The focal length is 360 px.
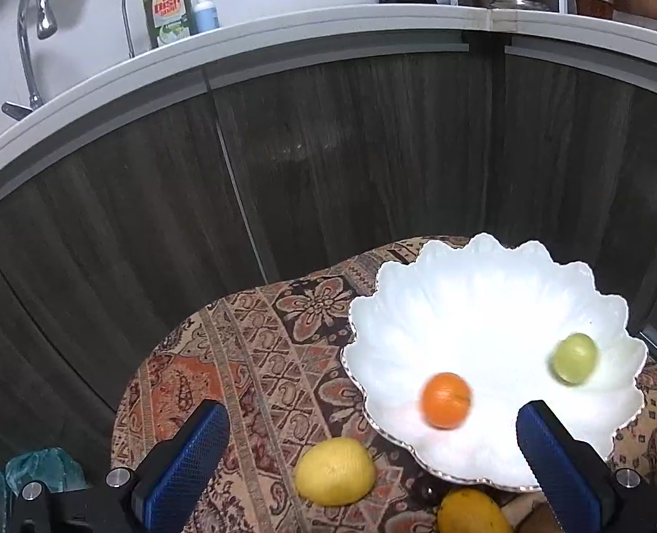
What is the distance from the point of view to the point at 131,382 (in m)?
0.388

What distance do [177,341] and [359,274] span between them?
0.839 ft

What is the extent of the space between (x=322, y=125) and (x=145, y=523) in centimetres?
49.3

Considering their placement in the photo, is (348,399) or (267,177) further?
(267,177)

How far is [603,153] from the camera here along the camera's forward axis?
0.357 meters

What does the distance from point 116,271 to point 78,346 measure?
168 mm

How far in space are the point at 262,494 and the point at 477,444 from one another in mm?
193

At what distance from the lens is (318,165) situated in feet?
1.670

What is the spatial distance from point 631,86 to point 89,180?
0.685m

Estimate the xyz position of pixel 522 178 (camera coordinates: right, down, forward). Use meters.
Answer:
(0.323, -0.159, 0.534)

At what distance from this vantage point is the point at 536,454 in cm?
7.9

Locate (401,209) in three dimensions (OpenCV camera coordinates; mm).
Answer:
(123, -99, 603)

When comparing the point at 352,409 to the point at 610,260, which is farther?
the point at 610,260

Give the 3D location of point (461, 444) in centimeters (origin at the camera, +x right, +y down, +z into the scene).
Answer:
(11.0, 15.1, 26.2)

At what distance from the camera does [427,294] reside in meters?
0.385

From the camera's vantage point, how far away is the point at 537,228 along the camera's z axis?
21.13 inches

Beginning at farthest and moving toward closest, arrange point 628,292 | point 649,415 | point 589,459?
1. point 628,292
2. point 649,415
3. point 589,459

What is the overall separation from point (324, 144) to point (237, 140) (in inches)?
4.87

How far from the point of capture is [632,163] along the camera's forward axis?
317 millimetres

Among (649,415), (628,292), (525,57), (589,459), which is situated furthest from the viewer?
(525,57)

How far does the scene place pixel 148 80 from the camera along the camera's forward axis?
0.342 meters

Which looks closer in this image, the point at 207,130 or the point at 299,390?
the point at 299,390

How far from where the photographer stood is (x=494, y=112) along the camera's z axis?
0.542 meters
